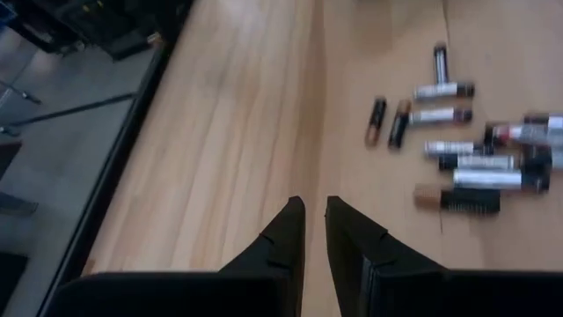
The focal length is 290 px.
Prompt: How far is point (366, 54) from me, looking through this camera?
a: 29 centimeters b: 17 centimeters
Response: a

Prompt: Determine whether point (334, 143) or point (137, 236) is closer to the camera.
a: point (137, 236) b: point (334, 143)
Response: b

Prompt: What distance is point (376, 182) from the camera at?
a: 11 centimeters b: 22 centimeters c: 6 centimeters d: 3 centimeters
Response: b

Prompt: From where this photo was taken, how far away is point (149, 268)?
a: 42 centimeters b: 64 centimeters c: 19 centimeters d: 28 centimeters
Response: d

Prompt: Is point (139, 61) further back in the scene than point (71, 188)?
a: Yes b: No
Response: a

Prompt: Compute the norm of the vector from point (376, 182) to point (71, 188).
a: 150 centimeters b: 237 centimeters
Response: b

